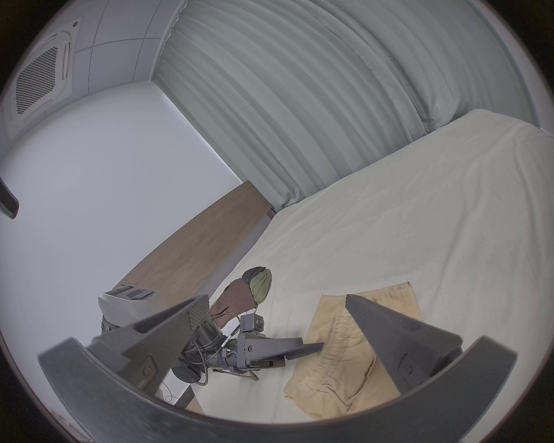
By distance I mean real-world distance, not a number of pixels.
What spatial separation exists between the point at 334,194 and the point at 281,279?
0.663 meters

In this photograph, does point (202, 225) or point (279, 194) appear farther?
point (279, 194)

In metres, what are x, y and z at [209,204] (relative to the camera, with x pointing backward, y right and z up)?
(-1.250, -0.586, 0.151)

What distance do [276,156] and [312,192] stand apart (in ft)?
1.480

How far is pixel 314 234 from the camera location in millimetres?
693

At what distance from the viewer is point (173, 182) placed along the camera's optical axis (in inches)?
43.26

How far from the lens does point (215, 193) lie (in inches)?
52.24

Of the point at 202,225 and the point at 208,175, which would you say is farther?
the point at 208,175

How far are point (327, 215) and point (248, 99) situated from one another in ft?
3.738

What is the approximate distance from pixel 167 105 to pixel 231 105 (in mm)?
937

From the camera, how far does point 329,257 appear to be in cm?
49.1

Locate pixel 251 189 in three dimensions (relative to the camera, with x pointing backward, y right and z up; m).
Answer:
(-1.510, -0.252, 0.329)

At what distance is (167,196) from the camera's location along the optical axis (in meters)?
1.031

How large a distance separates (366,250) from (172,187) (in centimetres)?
137.4

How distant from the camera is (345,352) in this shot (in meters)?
0.199

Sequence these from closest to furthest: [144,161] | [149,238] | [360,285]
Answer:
1. [360,285]
2. [149,238]
3. [144,161]

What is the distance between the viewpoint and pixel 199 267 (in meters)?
0.954

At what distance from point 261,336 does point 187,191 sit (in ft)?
4.210

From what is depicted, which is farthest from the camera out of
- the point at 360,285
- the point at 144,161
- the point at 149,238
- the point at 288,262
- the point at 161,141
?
the point at 161,141

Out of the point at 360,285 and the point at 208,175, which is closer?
the point at 360,285

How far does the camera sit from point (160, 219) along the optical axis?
0.945 m

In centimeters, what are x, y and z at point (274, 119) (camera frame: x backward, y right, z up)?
(-103.1, -1.1, 80.2)

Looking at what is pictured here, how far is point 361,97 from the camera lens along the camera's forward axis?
0.712 meters
